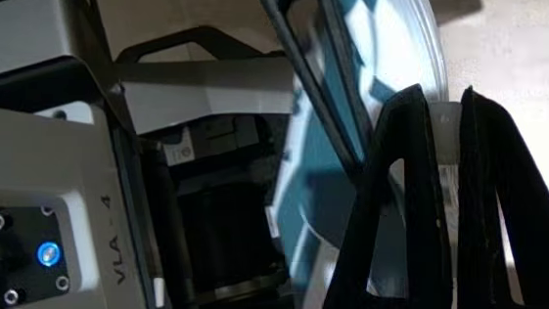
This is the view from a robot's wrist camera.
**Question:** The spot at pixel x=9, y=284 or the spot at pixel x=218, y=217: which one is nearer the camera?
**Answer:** The spot at pixel x=9, y=284

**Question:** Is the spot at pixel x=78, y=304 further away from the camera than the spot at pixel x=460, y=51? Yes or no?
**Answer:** Yes

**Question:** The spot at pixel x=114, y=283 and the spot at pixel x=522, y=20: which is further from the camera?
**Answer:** The spot at pixel x=114, y=283

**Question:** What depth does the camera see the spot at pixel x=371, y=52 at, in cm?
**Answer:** Around 14.7 cm

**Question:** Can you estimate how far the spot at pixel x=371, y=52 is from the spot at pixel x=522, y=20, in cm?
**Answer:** Around 18.4 cm

